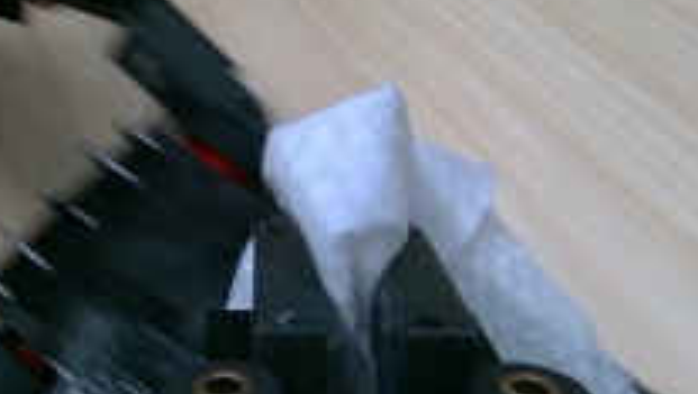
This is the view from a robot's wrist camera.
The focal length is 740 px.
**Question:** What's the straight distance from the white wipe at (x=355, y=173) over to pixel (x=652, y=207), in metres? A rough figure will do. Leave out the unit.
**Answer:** 0.11

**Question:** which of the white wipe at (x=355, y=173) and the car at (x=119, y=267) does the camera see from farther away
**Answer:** car

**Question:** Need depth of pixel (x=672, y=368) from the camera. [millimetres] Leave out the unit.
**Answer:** 149

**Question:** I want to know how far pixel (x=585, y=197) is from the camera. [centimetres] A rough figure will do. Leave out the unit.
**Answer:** 18

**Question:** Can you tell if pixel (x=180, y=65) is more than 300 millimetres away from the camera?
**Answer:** No

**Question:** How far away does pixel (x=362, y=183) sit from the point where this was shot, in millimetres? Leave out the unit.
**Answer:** 90

